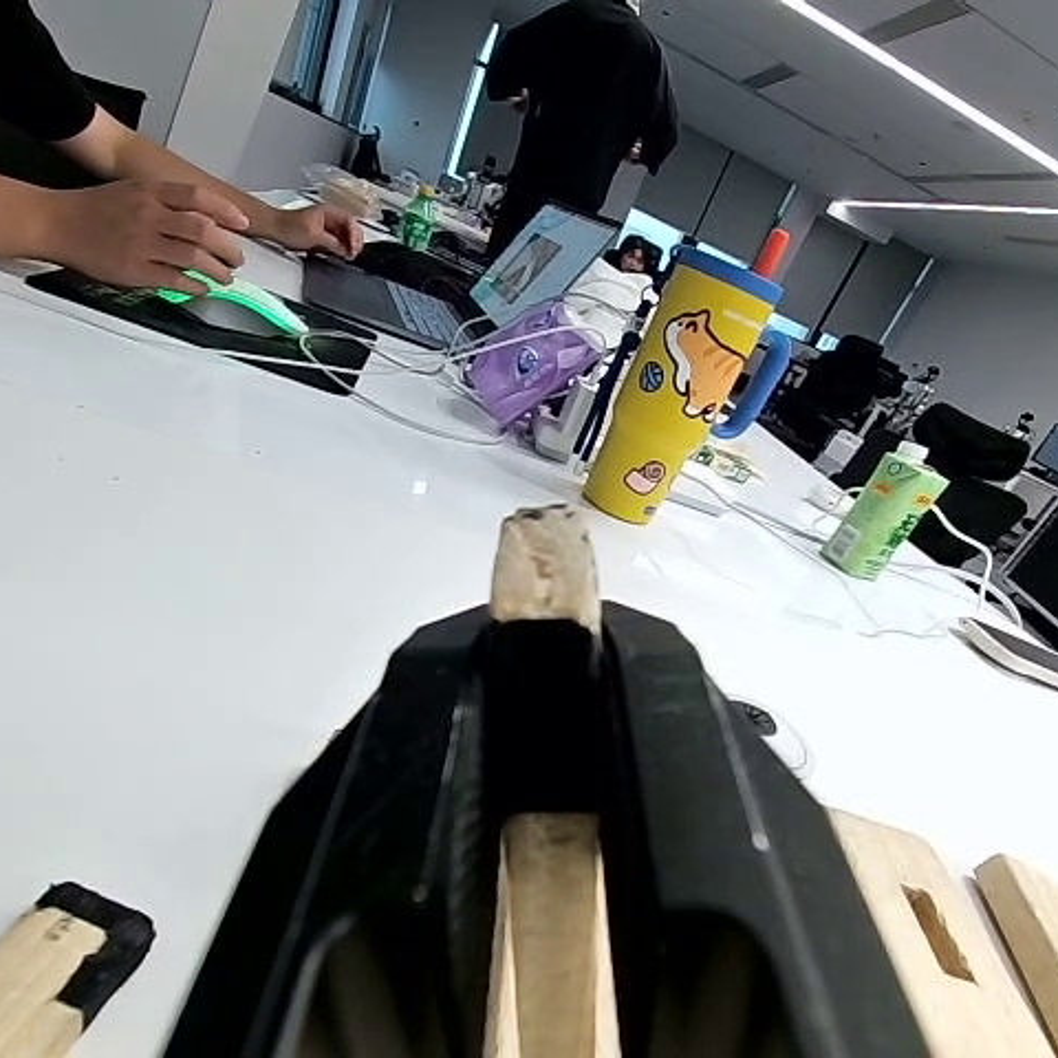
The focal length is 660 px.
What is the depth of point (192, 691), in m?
0.221
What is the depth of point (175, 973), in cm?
15.2
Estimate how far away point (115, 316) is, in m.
0.498
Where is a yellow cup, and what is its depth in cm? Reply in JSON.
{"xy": [713, 314], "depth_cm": 48.8}
